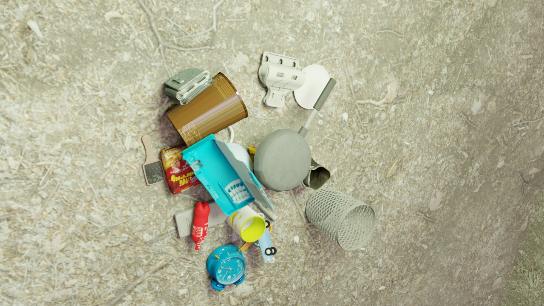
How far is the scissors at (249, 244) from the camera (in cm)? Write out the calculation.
Edges: (239, 250), (271, 226)
True size parallel to the image plane ≈ 12.6 cm
Apparent size = √((271 − 239)² + (250 − 226)²) = 40 px
Focal length ≈ 390 px
Depth = focal length × true size ÷ apparent size = 390 × 12.6 ÷ 40 = 122.8 cm
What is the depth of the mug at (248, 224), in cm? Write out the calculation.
Edges: (234, 212), (258, 238)
True size parallel to the image plane ≈ 10.6 cm
Apparent size = √((258 − 234)² + (238 − 212)²) = 35 px
Depth = focal length × true size ÷ apparent size = 390 × 10.6 ÷ 35 = 118.1 cm
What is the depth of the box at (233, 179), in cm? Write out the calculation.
Edges: (212, 134), (269, 208)
True size parallel to the image plane ≈ 23.7 cm
Apparent size = √((269 − 212)² + (208 − 134)²) = 93 px
Depth = focal length × true size ÷ apparent size = 390 × 23.7 ÷ 93 = 99.4 cm
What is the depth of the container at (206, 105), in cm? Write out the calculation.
Edges: (177, 130), (237, 90)
True size parallel to the image plane ≈ 17.9 cm
Apparent size = √((237 − 177)² + (130 − 90)²) = 72 px
Depth = focal length × true size ÷ apparent size = 390 × 17.9 ÷ 72 = 97.0 cm
